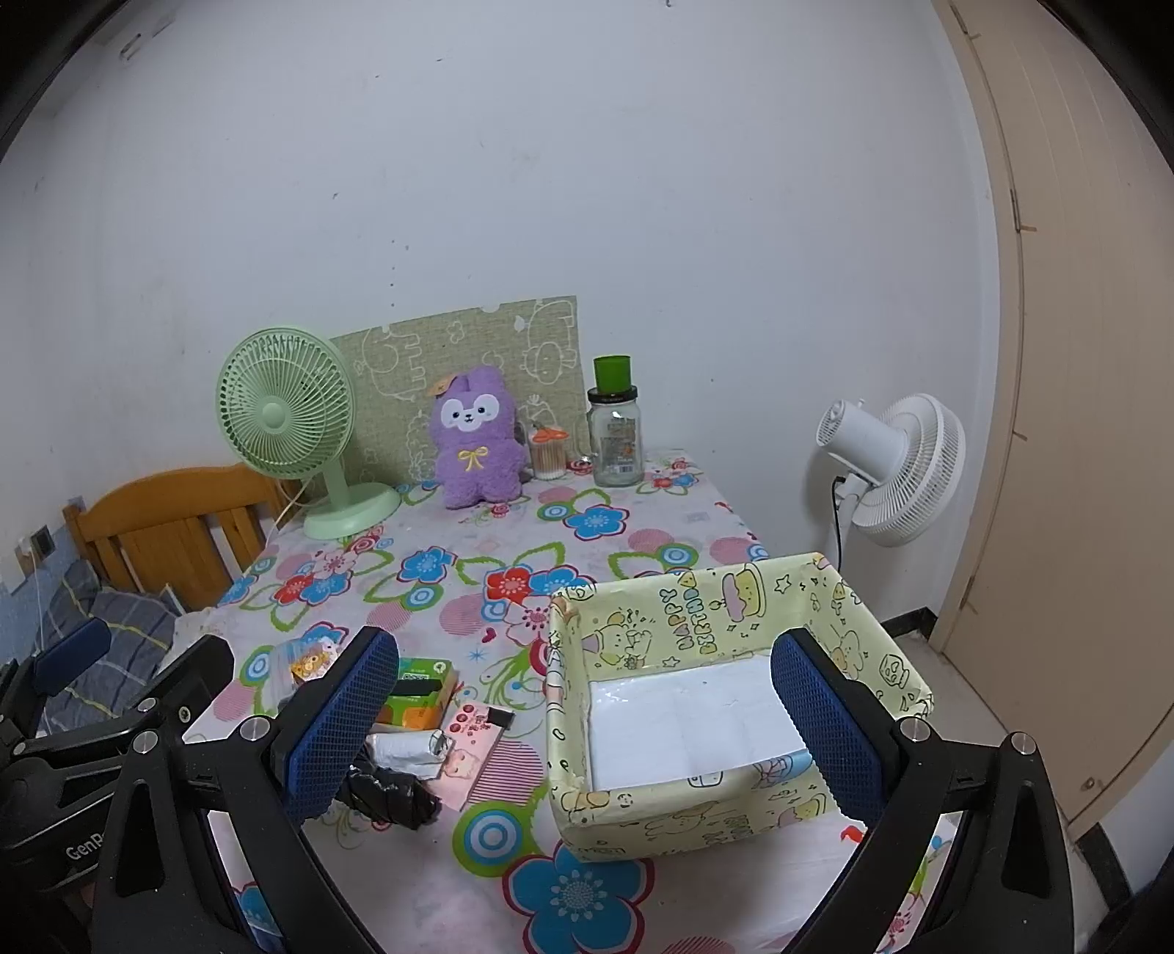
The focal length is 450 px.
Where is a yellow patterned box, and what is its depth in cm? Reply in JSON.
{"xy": [695, 617], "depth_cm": 30.3}
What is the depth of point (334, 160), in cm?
51.7
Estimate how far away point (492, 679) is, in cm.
35.3
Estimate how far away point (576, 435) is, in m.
0.78
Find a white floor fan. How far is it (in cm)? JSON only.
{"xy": [902, 459], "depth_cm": 63.1}
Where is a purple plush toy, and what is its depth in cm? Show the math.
Location: (478, 455)
Edges: (435, 441), (514, 430)
Span in the image = √((514 − 435)² + (441 − 430)²) = 80 px
Real span ≈ 12.3 cm
Depth = focal length × real span / span in the image = 450 × 12.3 / 80 = 69.2 cm
